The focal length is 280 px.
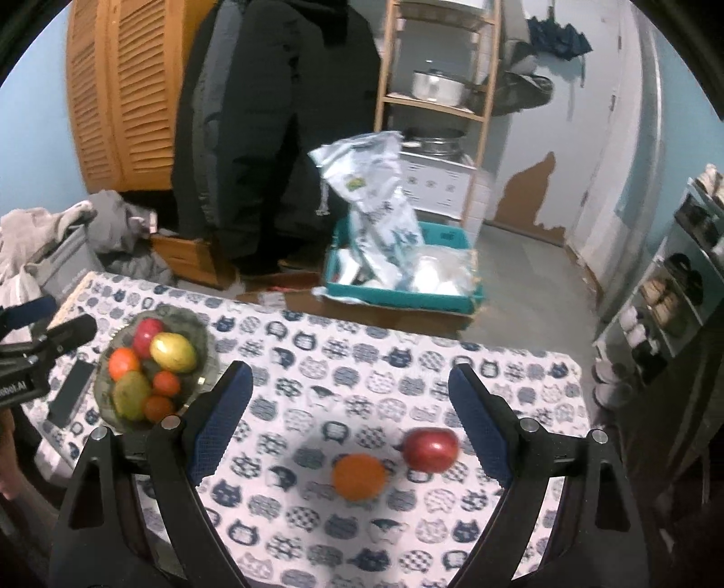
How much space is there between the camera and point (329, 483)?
0.298 m

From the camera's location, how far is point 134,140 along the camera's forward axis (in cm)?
61.4

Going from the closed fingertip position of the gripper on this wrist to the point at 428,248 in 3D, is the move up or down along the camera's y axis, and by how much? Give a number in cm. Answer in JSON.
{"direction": "up", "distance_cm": 13.2}

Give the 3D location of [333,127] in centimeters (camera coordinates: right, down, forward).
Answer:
(-3.8, -38.0, 56.4)

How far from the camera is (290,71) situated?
1.512 ft

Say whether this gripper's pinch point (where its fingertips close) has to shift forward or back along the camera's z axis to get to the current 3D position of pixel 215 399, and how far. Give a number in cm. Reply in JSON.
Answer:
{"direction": "back", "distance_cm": 4.7}

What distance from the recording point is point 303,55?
45.0cm

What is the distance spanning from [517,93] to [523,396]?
0.774 metres

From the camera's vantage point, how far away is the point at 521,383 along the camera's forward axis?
0.397 metres

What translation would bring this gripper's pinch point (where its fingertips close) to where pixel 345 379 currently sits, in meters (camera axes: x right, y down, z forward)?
(-0.008, 0.094, 0.280)

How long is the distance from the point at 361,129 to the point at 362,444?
698 millimetres

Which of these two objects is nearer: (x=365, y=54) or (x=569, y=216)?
(x=365, y=54)

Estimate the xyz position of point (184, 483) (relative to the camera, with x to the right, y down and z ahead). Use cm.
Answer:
(-4.0, 4.6, 4.7)

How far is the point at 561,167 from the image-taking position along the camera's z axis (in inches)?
46.13

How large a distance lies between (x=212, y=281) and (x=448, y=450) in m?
0.975

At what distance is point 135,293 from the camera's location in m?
0.485

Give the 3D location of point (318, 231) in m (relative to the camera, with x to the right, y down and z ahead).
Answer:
(-0.082, -0.158, 0.705)

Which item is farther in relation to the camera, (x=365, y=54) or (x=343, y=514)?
(x=365, y=54)

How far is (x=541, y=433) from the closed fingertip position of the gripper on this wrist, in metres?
0.088

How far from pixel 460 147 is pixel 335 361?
746 mm

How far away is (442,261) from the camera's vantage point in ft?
1.940

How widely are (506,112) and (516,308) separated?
0.820m

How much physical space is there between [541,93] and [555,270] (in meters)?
1.157

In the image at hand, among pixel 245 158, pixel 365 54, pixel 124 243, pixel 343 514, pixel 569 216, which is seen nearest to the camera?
pixel 343 514

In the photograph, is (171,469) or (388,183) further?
(388,183)

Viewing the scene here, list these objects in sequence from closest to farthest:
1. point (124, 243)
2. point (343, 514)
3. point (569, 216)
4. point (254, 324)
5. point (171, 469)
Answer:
point (171, 469) < point (343, 514) < point (254, 324) < point (124, 243) < point (569, 216)

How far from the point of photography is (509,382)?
40.0 cm
